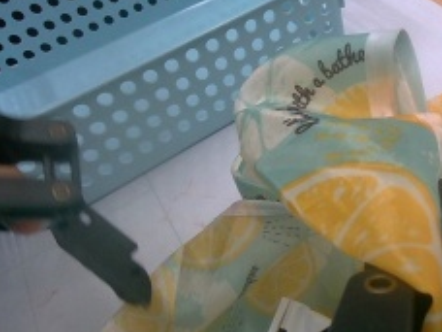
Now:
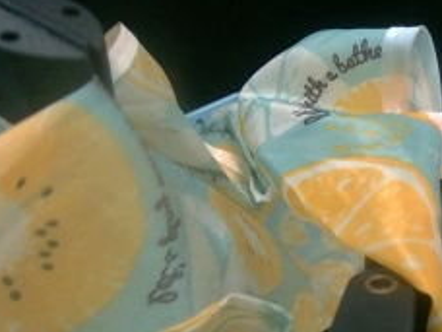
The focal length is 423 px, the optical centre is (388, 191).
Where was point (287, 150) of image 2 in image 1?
moved
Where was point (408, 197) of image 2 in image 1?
moved
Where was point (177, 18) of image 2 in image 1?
out of view
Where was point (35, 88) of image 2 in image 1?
moved
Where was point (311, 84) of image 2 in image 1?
moved
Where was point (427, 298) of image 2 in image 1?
moved
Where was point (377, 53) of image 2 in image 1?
moved
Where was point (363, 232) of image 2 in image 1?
moved
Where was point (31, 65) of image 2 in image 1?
moved
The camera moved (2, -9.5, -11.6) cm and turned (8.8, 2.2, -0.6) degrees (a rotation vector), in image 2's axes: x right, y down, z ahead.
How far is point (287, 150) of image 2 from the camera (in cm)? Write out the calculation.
In image 1: it moved, so can't triangulate
Depth by eye ≈ 11.1 cm
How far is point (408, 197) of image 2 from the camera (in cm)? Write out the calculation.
In image 1: it moved, so can't triangulate
Depth by eye ≈ 8.8 cm
